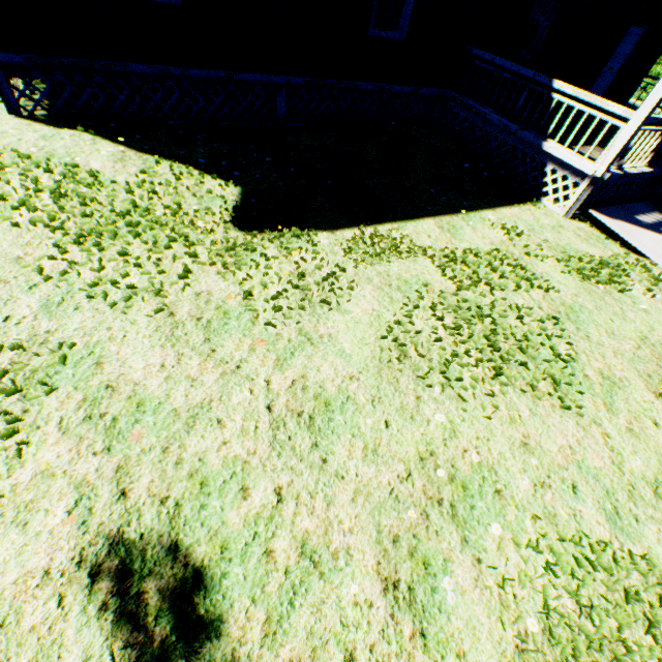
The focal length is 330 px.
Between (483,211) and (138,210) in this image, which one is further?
(483,211)

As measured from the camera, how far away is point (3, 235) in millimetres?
3809

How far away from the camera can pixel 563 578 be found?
8.49ft

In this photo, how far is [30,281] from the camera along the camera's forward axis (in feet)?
11.4

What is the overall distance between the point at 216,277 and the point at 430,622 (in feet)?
12.4

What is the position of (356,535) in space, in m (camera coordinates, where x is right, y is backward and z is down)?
(0.19, -2.53, 1.56)

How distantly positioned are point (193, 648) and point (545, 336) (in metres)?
4.63

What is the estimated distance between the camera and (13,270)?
3.52m

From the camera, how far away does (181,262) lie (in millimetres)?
4055

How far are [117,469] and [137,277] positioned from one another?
2.17m

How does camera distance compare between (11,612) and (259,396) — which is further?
(259,396)

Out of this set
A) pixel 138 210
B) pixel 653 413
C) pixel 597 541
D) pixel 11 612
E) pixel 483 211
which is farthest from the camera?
pixel 483 211

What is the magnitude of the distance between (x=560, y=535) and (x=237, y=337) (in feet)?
11.1

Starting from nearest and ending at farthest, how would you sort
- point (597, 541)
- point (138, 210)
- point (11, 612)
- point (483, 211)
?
point (11, 612) → point (597, 541) → point (138, 210) → point (483, 211)

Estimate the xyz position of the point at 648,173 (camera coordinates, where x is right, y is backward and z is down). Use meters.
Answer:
(7.19, -7.51, -3.58)

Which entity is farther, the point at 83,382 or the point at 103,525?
the point at 83,382

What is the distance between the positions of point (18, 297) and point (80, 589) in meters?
2.80

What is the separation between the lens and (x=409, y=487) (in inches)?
111

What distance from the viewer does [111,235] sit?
13.2 ft

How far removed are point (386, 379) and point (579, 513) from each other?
6.66 ft

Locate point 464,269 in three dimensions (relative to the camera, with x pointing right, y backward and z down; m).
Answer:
(2.02, -4.98, -0.93)

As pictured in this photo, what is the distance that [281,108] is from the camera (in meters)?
7.75

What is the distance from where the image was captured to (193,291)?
3.79 metres
